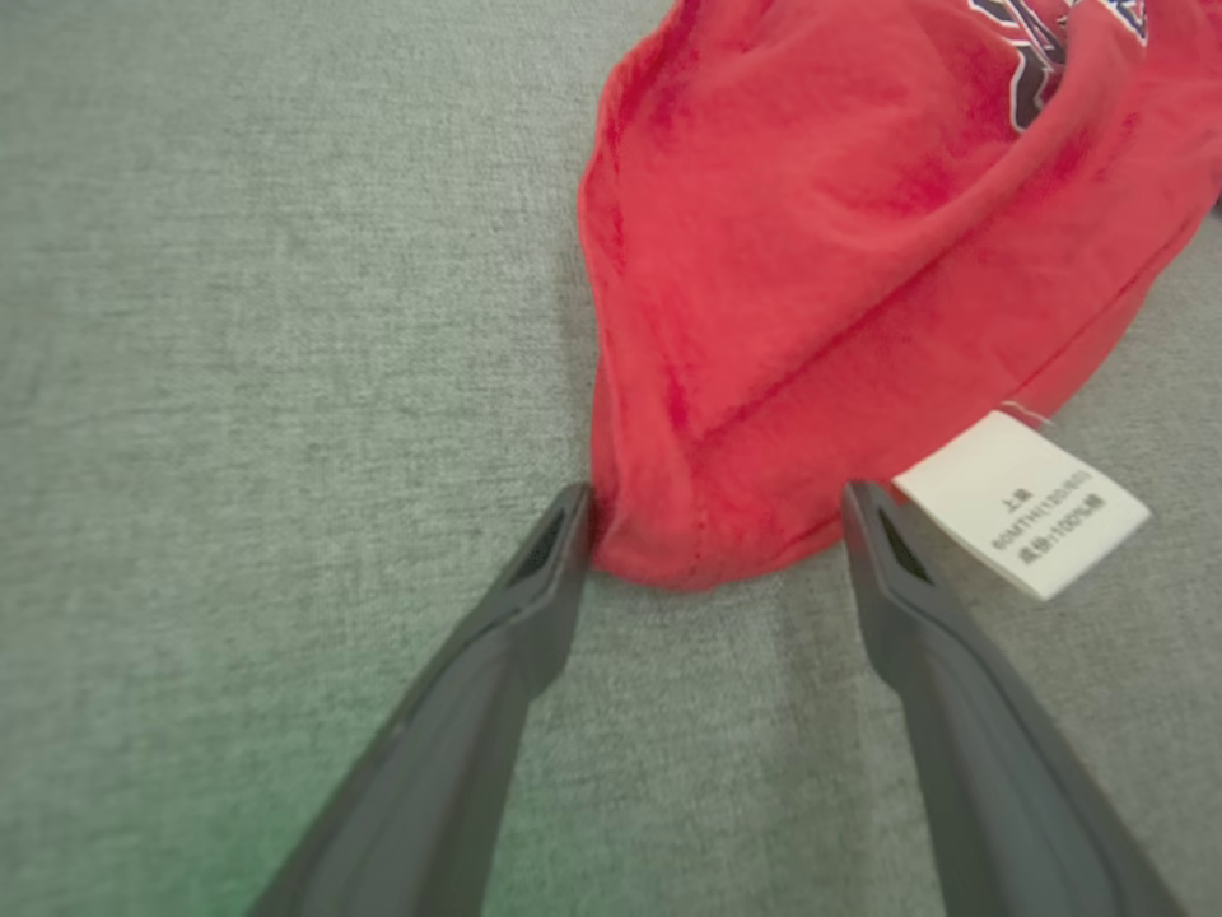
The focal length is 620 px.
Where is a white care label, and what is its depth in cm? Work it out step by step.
Location: (1024, 504)
Endpoints: (950, 441), (1097, 561)
Apparent size = sqrt((1097 - 950)^2 + (561 - 441)^2) = 190 px
True size ≈ 3.1 cm
Depth = focal length * true size / apparent size = 620 * 3.1 / 190 = 10.1 cm
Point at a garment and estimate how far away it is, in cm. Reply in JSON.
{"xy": [905, 182], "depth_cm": 14.4}
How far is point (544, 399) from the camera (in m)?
0.104
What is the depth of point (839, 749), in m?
0.086
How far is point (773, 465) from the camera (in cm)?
10.9
